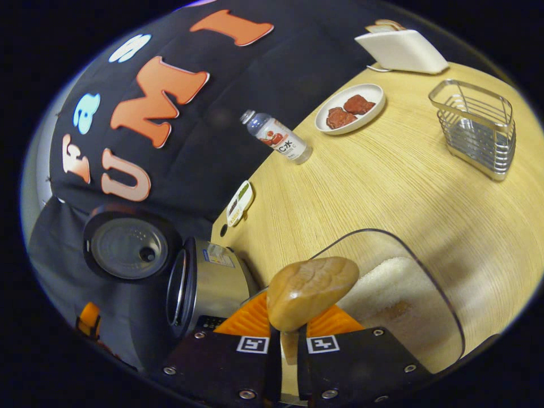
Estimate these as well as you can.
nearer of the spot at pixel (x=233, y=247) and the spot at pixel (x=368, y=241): the spot at pixel (x=368, y=241)
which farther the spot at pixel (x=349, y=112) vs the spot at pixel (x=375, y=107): the spot at pixel (x=349, y=112)
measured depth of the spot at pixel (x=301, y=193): 39.1cm
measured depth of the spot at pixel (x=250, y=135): 62.6cm
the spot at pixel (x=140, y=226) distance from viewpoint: 30.5cm
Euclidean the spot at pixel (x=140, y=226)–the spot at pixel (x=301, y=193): 35.9cm
